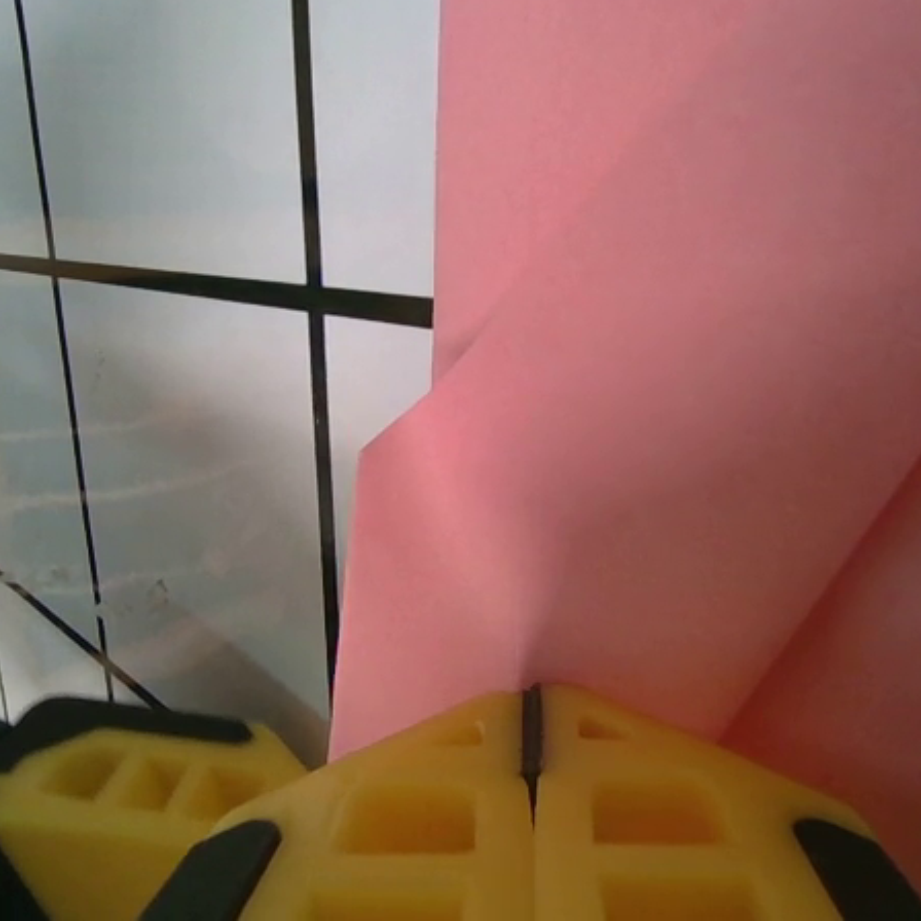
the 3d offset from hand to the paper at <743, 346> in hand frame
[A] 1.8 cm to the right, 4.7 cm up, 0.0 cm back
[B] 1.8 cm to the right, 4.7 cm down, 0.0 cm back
[A]
